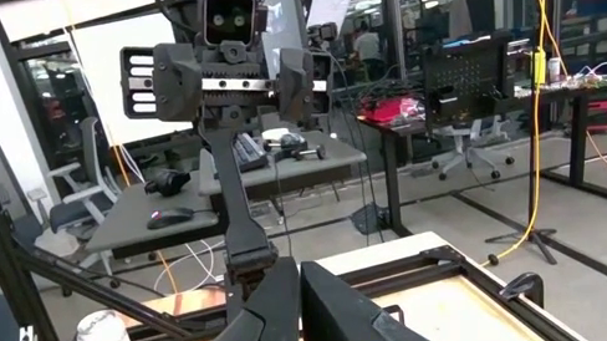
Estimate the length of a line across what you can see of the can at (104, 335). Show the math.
Physical size ≈ 6.7 cm
Edge pixels: (77, 335), (127, 335)
Size in pixels = 127 - 77 = 50 px
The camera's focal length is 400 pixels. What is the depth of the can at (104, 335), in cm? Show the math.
Distance from the camera = focal length · physical size / size in pixels = 400 · 6.7 / 50 = 53.6 cm
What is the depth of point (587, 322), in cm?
168.8
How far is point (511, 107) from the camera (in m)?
2.260
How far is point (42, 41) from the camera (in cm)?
330.0
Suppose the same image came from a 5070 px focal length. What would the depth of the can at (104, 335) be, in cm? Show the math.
Distance from the camera = focal length · physical size / size in pixels = 5070 · 6.7 / 50 = 679.4 cm
